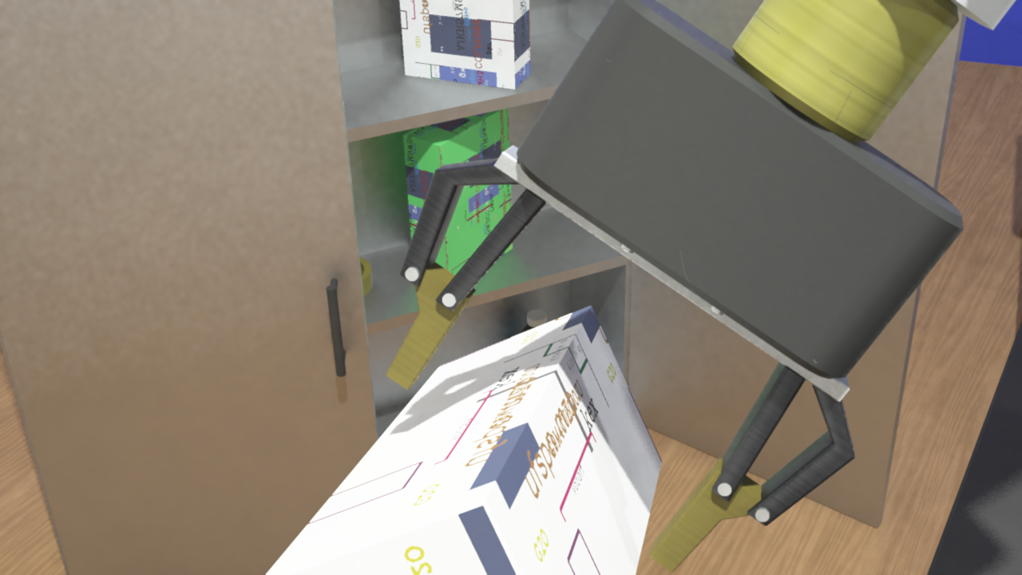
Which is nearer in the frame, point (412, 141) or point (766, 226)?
point (766, 226)

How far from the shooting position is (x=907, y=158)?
147.1 centimetres

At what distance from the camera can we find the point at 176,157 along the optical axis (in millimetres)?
1335

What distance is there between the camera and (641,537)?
46.5cm

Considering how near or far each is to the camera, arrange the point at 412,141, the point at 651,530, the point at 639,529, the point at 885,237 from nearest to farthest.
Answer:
the point at 885,237 < the point at 639,529 < the point at 412,141 < the point at 651,530

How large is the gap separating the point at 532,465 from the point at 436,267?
84 mm

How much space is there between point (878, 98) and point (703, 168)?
54mm

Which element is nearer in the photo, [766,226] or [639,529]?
[766,226]

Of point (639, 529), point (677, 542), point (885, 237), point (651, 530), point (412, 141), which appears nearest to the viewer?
point (885, 237)

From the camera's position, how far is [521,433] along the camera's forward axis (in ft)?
1.271

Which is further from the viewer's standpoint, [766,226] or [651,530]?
[651,530]

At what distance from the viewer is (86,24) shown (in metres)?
1.257

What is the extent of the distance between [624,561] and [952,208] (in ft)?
0.518

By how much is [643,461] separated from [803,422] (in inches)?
50.55

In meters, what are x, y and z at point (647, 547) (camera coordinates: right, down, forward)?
(0.184, 0.350, 1.723)

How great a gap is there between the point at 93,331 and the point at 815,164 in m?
1.209

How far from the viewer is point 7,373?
211.1 centimetres

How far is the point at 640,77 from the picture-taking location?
1.248 feet

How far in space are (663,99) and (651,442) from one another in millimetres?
197

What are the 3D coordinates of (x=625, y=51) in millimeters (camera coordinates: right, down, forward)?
(34, -70, 380)

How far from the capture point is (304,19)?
49.68 inches

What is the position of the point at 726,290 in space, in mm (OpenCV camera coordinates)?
(66, 1, 391)

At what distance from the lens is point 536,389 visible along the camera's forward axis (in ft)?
1.417
